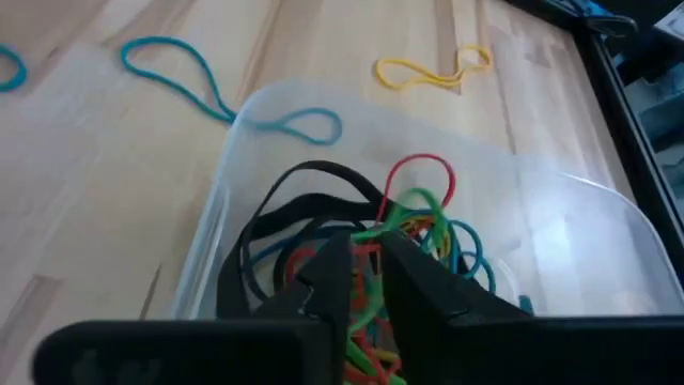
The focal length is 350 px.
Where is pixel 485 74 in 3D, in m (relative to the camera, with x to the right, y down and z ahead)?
(0.139, -0.112, 0.329)

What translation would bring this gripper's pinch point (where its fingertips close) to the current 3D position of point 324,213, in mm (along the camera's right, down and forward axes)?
(-18, -8, 63)

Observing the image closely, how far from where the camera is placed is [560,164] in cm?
30.3

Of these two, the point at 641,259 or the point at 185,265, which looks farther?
the point at 641,259

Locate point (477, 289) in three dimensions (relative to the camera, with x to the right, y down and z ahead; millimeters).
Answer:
(28, 20, 70)

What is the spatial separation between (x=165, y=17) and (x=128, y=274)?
171mm

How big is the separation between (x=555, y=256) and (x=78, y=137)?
0.305 metres

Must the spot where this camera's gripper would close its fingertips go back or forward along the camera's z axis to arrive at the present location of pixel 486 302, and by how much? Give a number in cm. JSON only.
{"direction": "back", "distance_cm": 4.5}

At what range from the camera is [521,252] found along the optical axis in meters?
0.238

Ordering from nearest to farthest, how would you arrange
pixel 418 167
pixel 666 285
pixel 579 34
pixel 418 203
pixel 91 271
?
pixel 91 271 < pixel 418 203 < pixel 418 167 < pixel 666 285 < pixel 579 34

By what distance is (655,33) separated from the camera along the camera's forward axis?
2.927 feet

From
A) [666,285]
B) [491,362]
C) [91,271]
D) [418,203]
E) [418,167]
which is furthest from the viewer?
[666,285]

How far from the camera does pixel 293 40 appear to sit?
0.259 m

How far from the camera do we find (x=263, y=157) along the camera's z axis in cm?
20.3

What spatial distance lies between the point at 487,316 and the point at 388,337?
86 mm

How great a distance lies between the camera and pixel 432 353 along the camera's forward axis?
0.069m

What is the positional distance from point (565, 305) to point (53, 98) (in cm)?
32.7

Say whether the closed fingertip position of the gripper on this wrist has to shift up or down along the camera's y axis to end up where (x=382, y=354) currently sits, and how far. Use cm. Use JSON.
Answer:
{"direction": "down", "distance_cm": 4.4}

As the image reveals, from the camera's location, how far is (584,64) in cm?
41.5

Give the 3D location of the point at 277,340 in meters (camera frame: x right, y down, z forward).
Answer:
(-0.006, 0.014, 0.033)

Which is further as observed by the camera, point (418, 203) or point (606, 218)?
point (606, 218)

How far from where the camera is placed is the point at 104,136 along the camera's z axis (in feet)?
0.579

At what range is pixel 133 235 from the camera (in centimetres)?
16.0

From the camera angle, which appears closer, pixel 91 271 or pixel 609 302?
pixel 91 271

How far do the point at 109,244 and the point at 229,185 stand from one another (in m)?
0.061

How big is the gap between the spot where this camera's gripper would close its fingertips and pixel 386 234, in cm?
0.8

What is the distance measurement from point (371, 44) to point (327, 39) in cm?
3.9
